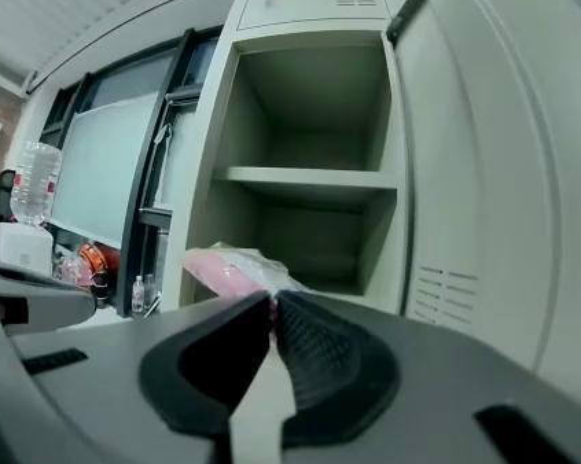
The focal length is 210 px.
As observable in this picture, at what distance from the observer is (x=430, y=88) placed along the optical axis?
0.525 ft

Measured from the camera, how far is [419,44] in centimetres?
16.0

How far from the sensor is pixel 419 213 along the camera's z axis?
195mm

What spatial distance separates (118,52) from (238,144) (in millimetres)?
2375

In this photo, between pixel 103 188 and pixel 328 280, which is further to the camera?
pixel 103 188

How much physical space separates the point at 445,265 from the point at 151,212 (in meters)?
1.320

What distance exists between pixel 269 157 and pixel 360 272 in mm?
428

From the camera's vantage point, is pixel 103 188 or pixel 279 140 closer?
pixel 279 140

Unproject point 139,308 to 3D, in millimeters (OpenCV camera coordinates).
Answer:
(-931, 523, 1123)

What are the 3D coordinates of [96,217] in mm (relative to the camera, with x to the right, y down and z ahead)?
(-1508, -42, 1248)

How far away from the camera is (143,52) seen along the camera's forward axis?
3.965 ft

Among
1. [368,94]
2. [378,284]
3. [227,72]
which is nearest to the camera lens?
[227,72]

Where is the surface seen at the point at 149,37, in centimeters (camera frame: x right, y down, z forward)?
(-125.3, -166.5, 107.6)

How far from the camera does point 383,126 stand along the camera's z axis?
0.336m

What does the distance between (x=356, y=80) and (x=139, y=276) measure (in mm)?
1461

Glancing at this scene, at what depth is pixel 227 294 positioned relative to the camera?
0.446ft

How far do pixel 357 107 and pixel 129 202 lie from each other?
130.5 cm

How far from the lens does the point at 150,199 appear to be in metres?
1.107

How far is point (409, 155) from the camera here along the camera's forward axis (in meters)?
0.200

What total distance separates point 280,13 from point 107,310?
1697 millimetres

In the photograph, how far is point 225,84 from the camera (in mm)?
254

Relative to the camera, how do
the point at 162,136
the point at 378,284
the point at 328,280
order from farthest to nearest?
the point at 162,136 → the point at 328,280 → the point at 378,284

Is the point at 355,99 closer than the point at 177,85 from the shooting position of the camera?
Yes
